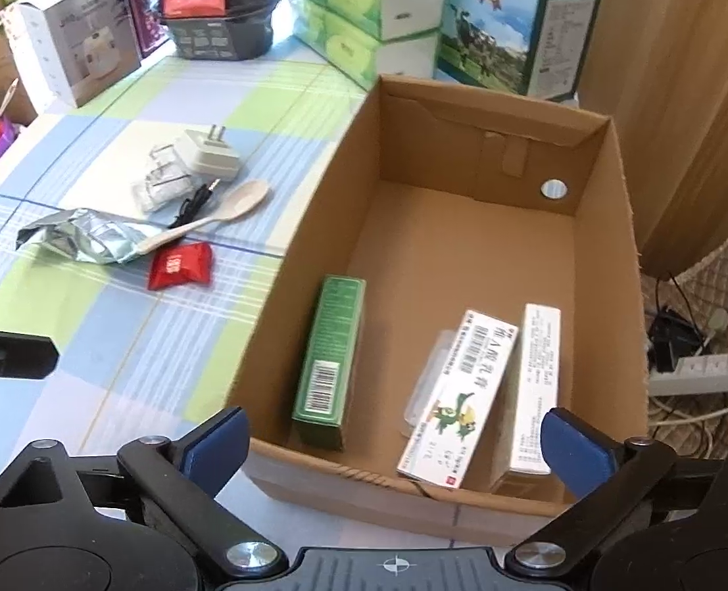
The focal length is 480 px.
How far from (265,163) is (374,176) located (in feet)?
0.462

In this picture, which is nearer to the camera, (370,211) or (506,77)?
(370,211)

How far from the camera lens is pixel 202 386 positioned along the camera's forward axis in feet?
1.260

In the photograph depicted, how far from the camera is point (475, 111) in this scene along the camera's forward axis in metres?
0.406

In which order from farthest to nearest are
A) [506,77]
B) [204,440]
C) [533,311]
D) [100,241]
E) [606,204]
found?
[506,77] > [100,241] > [606,204] > [533,311] > [204,440]

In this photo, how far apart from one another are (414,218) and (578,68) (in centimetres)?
33.9

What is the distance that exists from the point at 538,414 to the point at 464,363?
0.204 feet

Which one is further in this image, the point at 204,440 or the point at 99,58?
the point at 99,58

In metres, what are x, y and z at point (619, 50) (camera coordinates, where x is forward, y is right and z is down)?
(0.605, 0.379, -0.372)

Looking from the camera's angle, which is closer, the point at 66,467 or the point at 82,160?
the point at 66,467

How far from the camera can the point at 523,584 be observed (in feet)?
0.166

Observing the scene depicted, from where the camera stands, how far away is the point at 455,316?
1.367 ft

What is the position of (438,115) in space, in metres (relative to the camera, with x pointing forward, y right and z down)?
(0.422, 0.066, -0.163)

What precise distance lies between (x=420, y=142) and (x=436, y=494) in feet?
1.124

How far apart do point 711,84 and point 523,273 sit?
0.530 meters

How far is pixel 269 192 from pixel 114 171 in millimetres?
218

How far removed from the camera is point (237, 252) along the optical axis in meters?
0.466

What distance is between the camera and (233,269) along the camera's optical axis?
45.3 cm

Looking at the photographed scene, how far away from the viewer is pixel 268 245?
46.9 cm

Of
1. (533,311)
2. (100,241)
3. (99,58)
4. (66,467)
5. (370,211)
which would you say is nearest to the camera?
(66,467)

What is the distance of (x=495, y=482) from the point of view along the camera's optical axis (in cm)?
30.3

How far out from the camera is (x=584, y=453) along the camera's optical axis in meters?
0.098

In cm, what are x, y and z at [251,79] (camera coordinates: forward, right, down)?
(64.4, -16.4, -30.6)
